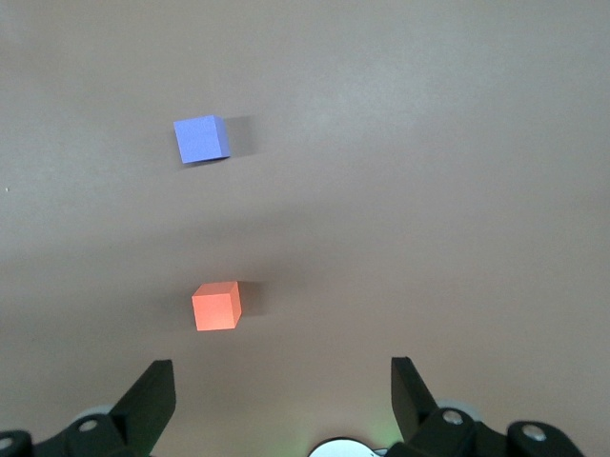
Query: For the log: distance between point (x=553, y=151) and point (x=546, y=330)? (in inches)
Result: About 12.4 inches.
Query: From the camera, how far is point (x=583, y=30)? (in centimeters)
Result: About 54.6 centimeters.
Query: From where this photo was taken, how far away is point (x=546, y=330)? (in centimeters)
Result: About 65.1 centimeters.
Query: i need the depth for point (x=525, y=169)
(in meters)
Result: About 0.592 meters.
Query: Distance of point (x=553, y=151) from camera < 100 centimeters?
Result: Yes.
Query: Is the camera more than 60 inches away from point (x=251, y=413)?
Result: No.
